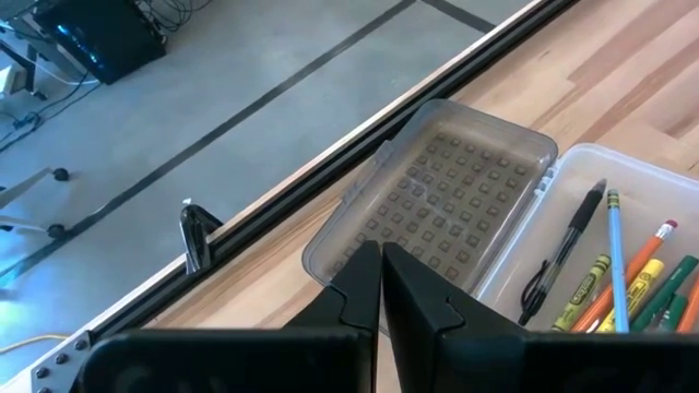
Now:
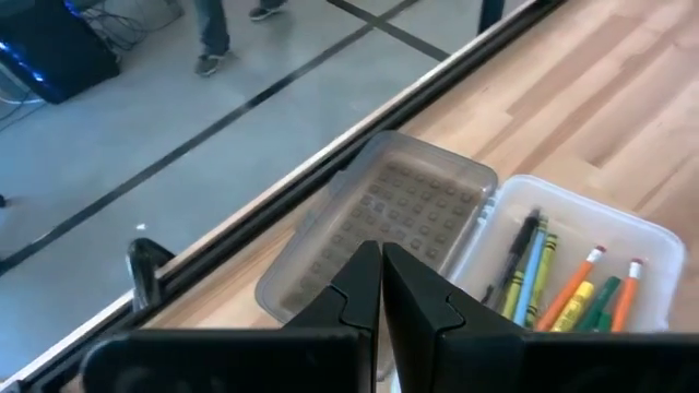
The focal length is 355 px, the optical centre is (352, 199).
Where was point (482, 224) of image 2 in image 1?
[539, 196]
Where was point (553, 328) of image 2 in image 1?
[615, 306]
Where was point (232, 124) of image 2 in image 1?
[272, 102]
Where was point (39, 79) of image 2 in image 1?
[95, 60]
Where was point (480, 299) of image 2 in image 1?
[534, 274]
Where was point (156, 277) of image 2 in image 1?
[207, 242]
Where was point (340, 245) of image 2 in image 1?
[385, 216]
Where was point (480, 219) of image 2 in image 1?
[536, 191]
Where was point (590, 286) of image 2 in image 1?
[659, 264]
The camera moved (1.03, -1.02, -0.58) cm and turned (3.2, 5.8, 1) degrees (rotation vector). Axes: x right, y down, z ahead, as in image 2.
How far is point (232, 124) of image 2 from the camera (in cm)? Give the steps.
In image 1: (272, 102)
Lens distortion: small
With the camera's turn undone = (272, 102) rotated by (-3.2, -5.8, -1) degrees = (233, 122)
Disparity in y = 122 − 124 = -2 px, too small to triangulate
Depth ≈ 178.2 cm
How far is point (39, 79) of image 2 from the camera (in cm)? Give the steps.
In image 1: (95, 60)
Lens distortion: small
With the camera's turn undone = (95, 60) rotated by (-3.2, -5.8, -1) degrees = (40, 77)
Disparity in y = 77 − 79 = -2 px, too small to triangulate
Depth ≈ 207.8 cm
